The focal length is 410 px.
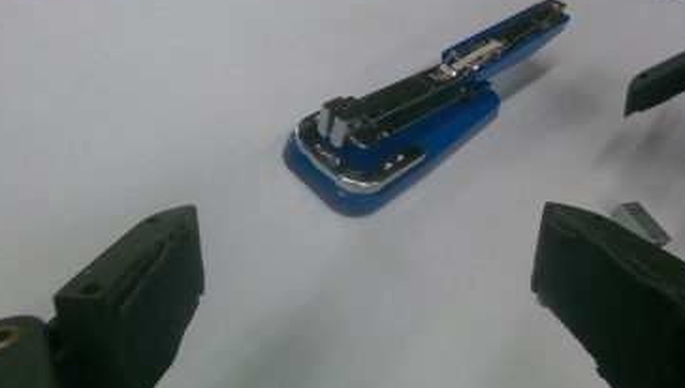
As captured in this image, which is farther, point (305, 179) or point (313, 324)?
point (305, 179)

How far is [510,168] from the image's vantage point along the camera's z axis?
22.8cm

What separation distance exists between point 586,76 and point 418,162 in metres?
0.185

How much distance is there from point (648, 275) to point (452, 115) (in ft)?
0.578

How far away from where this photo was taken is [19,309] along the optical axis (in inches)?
5.53

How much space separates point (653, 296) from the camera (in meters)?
0.063

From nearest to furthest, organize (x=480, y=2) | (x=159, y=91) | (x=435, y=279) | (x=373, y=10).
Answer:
(x=435, y=279) → (x=159, y=91) → (x=373, y=10) → (x=480, y=2)

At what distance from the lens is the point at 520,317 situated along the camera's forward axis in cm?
17.0

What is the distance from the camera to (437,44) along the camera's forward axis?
301 mm

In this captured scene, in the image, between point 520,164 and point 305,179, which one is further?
point 520,164

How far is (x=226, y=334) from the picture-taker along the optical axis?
0.147 metres

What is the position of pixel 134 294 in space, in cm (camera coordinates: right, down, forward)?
(-3.5, 1.7, 6.7)

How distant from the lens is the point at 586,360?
0.163 meters

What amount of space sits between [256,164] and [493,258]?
4.73 inches

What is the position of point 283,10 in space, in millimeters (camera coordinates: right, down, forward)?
(-44, -135, 300)

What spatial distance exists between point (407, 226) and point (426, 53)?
0.504 feet

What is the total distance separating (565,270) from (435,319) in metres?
0.091

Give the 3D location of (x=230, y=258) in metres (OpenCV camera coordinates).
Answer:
(-0.046, 0.027, 0.166)

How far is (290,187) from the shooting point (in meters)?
0.195

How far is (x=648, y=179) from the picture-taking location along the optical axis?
240mm

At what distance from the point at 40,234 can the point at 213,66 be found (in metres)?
0.135

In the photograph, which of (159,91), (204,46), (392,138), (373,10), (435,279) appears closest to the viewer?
(435,279)

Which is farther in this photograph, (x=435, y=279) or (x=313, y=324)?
(x=435, y=279)
